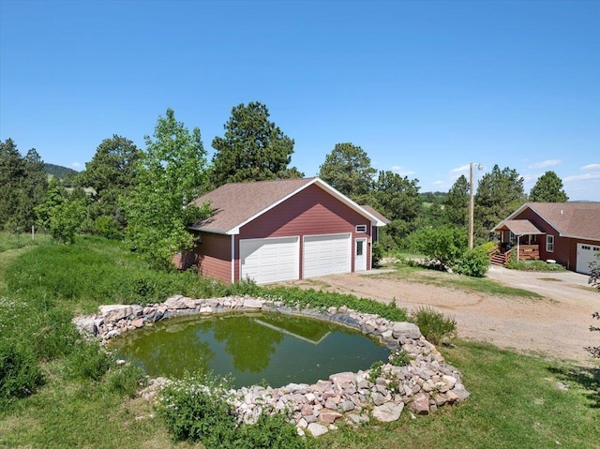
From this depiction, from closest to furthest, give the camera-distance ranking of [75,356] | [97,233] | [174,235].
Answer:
[75,356] < [174,235] < [97,233]

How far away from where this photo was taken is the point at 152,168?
17.3 m

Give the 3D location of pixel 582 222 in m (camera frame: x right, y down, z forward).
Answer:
(16.85, -0.11, 23.52)

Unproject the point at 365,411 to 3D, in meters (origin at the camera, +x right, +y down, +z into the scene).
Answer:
(1.02, 2.92, 6.15)

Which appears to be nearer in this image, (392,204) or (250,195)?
(250,195)

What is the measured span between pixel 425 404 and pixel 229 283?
33.9 ft

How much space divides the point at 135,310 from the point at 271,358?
4.46 m

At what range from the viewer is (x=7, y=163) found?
136 ft

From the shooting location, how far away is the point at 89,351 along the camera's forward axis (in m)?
7.50

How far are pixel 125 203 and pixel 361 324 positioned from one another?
1227 cm

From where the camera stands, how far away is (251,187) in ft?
65.7

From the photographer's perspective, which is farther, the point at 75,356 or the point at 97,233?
the point at 97,233

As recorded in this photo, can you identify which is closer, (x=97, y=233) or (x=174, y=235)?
(x=174, y=235)

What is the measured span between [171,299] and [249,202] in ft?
22.2

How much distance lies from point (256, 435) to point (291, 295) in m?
7.46

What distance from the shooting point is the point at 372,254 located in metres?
22.0

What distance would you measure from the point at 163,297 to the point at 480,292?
11742mm

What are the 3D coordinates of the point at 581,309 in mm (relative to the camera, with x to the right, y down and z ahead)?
(9474, 2869, 13266)

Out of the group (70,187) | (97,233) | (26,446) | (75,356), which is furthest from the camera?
(70,187)

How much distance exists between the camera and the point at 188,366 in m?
8.23

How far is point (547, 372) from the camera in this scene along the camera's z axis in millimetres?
7844

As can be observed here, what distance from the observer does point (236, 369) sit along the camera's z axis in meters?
8.12

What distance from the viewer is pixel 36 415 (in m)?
5.88
